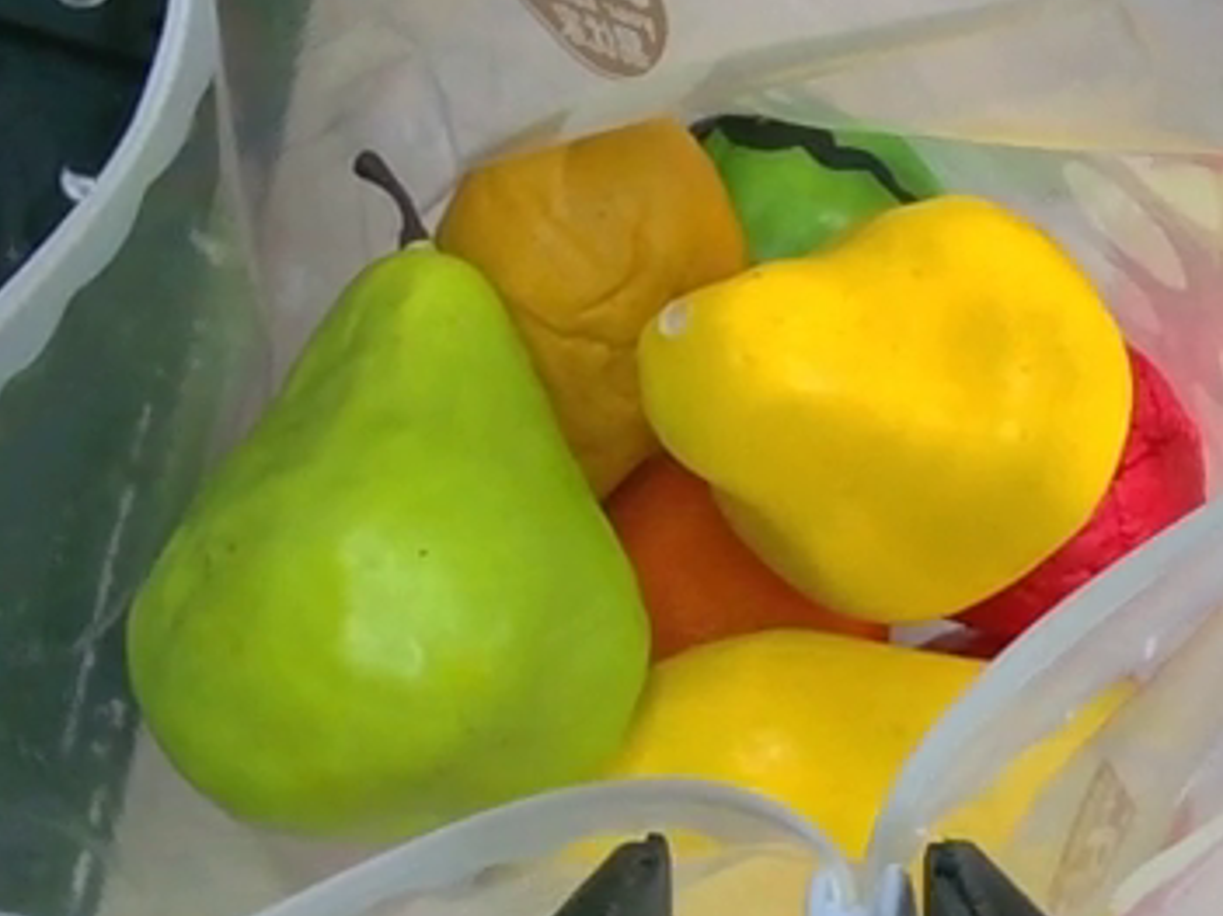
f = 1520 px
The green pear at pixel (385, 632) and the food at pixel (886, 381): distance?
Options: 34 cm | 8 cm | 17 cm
8 cm

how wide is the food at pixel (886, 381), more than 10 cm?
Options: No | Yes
No

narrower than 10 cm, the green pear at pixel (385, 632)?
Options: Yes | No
Yes

